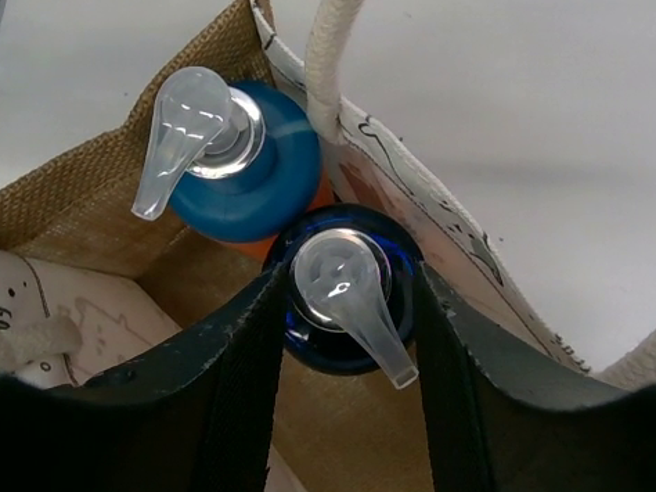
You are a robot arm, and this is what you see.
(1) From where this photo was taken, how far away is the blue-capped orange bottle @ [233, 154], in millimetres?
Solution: 154 millimetres
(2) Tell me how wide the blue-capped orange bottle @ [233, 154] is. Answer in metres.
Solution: 0.054 metres
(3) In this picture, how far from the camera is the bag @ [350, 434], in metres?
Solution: 0.284 metres
